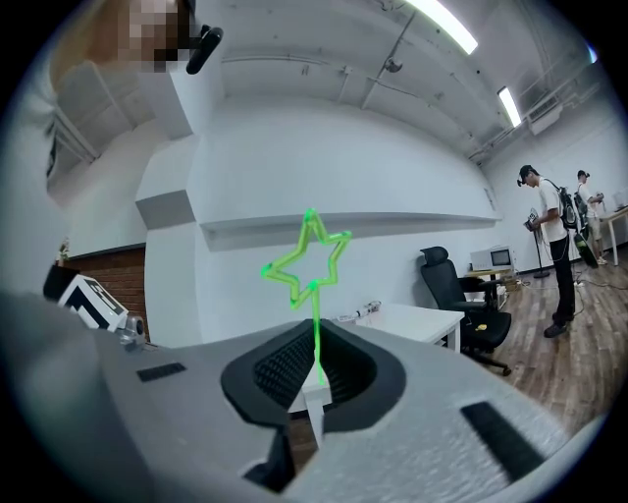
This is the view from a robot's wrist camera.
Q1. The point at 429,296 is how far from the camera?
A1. 1245 millimetres.

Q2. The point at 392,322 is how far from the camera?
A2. 727 millimetres.

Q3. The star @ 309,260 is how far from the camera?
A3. 1083 millimetres.

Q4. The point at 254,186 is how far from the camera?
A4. 955 millimetres.

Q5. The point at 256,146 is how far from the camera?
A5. 1043 millimetres.

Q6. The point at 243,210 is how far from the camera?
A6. 899 millimetres.

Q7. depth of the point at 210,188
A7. 881 millimetres.

